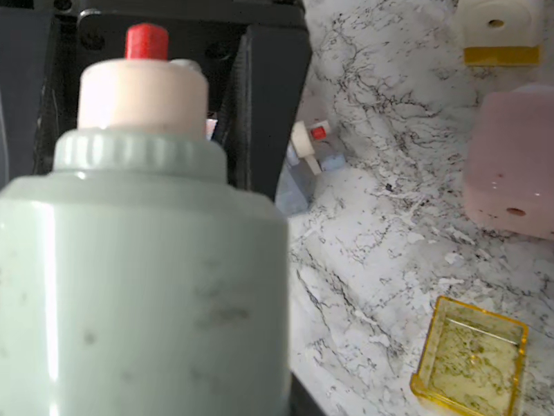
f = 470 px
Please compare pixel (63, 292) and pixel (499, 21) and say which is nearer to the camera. pixel (63, 292)
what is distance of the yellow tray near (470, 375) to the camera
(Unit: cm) about 35.6 centimeters
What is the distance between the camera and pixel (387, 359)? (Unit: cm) about 37.1 centimeters
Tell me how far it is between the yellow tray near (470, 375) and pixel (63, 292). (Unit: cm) about 33.2 centimeters
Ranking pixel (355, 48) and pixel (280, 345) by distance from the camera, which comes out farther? pixel (355, 48)
